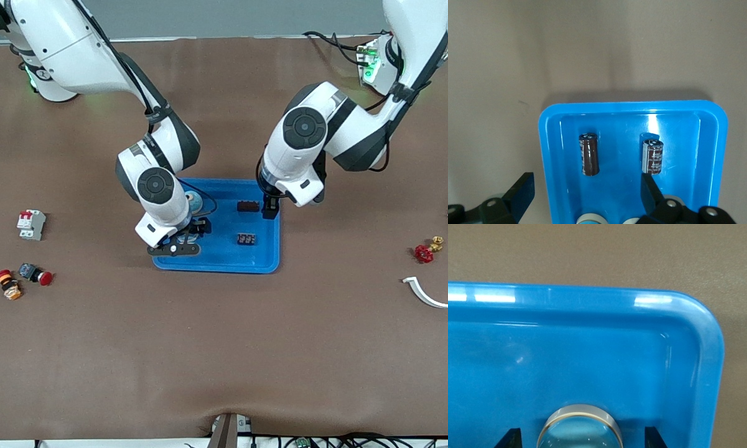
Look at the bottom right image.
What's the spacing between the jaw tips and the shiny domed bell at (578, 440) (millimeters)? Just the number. 32
